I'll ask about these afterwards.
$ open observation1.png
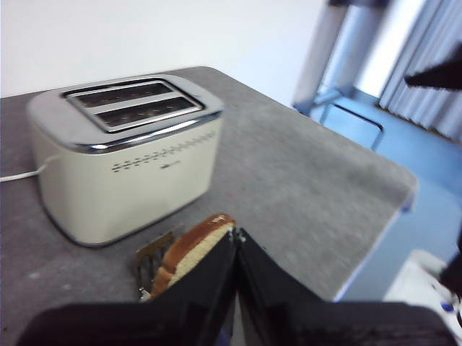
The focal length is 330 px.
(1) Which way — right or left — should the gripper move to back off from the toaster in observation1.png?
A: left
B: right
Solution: B
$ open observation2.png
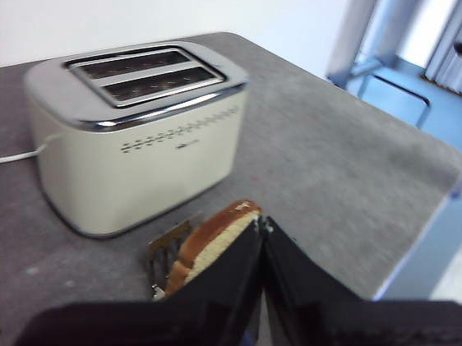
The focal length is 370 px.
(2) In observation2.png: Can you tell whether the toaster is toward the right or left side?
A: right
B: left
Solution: B
